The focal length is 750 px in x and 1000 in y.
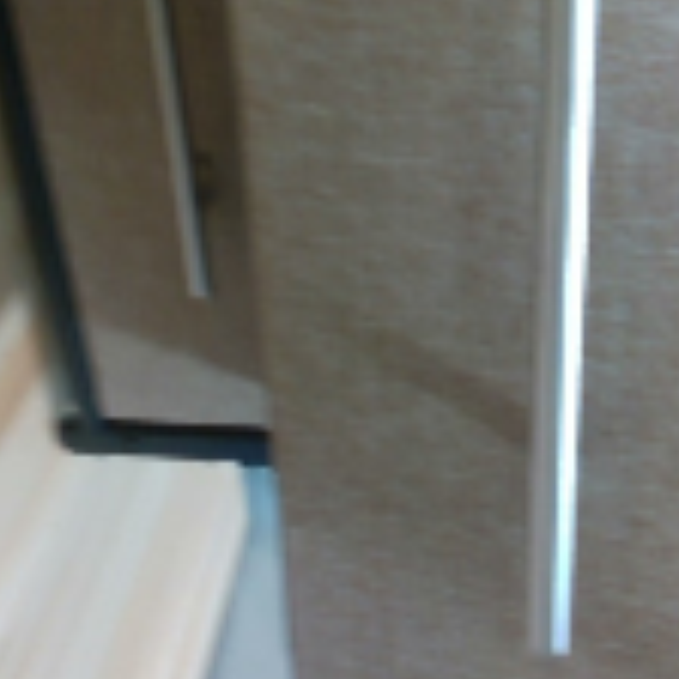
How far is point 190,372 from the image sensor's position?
19.17 inches

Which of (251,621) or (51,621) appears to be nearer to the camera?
(51,621)

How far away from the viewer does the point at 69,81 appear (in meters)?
0.415

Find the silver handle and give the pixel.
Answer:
(566, 287)

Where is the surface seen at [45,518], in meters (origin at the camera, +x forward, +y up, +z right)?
(0.485, -0.087, -0.191)

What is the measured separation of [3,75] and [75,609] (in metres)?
0.269

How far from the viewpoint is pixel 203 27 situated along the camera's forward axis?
392 mm

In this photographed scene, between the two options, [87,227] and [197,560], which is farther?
[197,560]

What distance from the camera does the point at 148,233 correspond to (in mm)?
444

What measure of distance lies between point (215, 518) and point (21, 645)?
0.325 metres

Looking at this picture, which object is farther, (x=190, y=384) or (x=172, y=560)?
(x=172, y=560)

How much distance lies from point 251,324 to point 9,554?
178 millimetres

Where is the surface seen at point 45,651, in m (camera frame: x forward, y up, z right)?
(0.484, -0.151, -0.190)

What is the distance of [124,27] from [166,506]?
14.07 inches

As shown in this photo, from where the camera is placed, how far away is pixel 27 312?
1.541 ft

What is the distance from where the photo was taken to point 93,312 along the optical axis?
47.4 cm

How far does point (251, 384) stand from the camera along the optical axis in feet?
1.571

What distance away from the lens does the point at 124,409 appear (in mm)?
496
